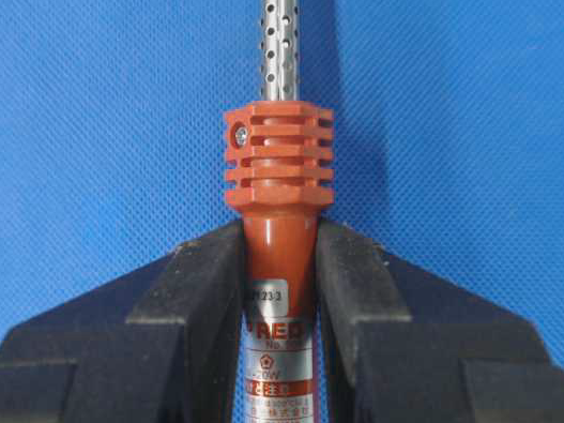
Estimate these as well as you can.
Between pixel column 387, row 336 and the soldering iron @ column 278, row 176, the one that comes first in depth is pixel column 387, row 336.
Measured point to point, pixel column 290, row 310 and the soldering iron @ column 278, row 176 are 2.9 cm apart.
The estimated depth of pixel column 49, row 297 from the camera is 17.2 cm.
